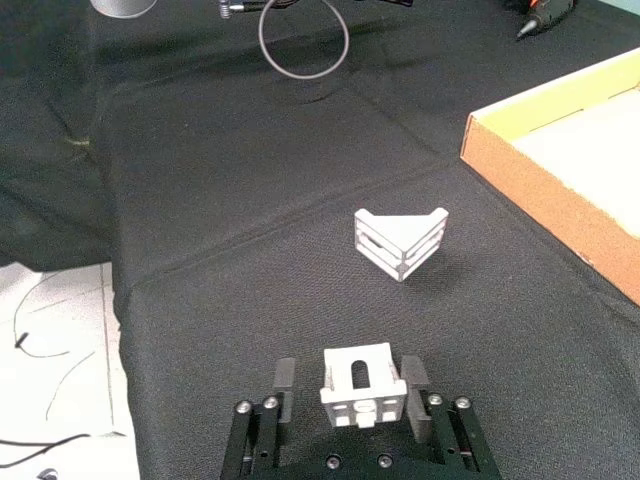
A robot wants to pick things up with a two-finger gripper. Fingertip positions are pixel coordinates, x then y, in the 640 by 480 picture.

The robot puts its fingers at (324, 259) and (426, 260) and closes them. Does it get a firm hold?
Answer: No

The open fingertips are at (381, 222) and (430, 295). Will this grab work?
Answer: Yes

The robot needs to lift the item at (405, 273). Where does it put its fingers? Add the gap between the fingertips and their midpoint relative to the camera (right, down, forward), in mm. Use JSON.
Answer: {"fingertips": [[339, 234], [458, 251]], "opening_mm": 75, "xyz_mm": [50, 1, 252]}

